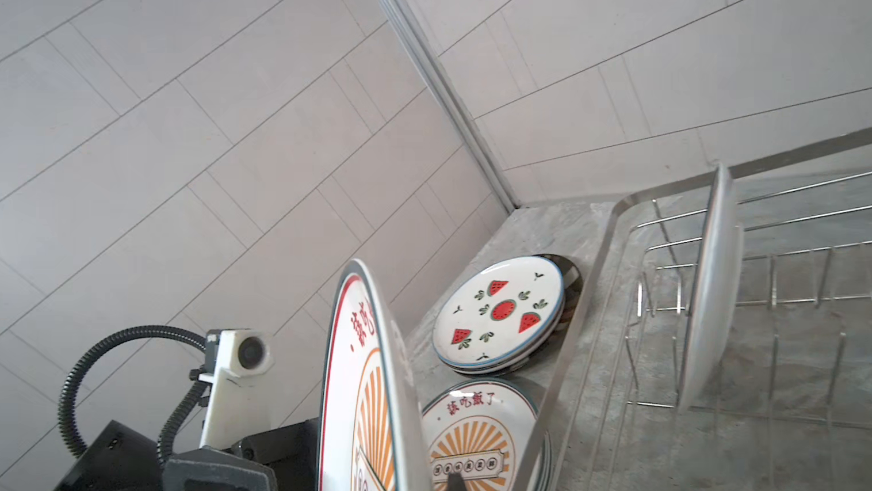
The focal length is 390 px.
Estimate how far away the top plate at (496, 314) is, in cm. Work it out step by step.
Physical span ≈ 20.4 cm
Opposite edges: (441, 358), (557, 267)
Span in the image = √((557 - 441)² + (358 - 267)²) = 147 px
Distance from the camera = focal length · physical span / span in the image = 390 · 20.4 / 147 = 54.1 cm
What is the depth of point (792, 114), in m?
0.436
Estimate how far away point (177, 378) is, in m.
0.637
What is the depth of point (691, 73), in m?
0.479
